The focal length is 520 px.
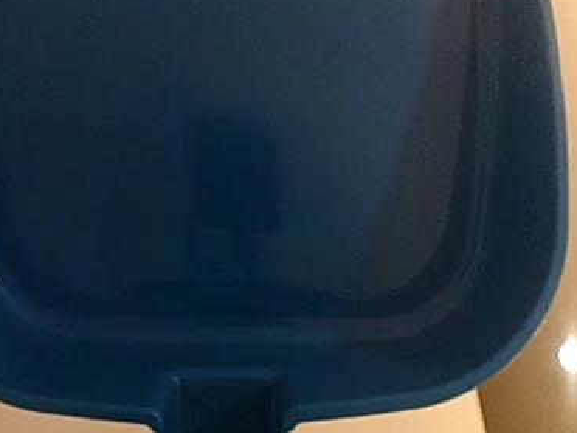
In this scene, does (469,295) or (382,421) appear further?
(382,421)

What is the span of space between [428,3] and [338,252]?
5.1 centimetres

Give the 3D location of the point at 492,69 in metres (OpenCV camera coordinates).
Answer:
(0.041, -0.029, 0.096)

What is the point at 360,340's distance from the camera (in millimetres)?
97

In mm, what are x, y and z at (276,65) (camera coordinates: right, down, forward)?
(-2, -27, 93)

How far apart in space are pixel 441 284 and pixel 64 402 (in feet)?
0.24

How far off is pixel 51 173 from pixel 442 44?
3.09 inches

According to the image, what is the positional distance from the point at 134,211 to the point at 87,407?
36 mm

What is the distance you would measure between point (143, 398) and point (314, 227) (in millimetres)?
43

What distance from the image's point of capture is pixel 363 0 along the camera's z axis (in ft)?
0.31

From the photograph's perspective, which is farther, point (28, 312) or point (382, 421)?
point (382, 421)

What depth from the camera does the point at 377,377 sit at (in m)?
0.08

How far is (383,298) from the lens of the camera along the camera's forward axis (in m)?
0.10

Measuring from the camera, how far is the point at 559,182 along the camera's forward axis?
8.3cm

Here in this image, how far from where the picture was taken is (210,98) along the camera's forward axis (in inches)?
3.61

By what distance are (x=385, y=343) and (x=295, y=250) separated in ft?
0.08

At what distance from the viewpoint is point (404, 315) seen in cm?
10.0

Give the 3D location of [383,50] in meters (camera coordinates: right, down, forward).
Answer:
(0.018, -0.031, 0.095)

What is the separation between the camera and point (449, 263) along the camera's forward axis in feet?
0.33

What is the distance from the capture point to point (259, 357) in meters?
0.09

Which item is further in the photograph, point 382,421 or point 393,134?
point 382,421
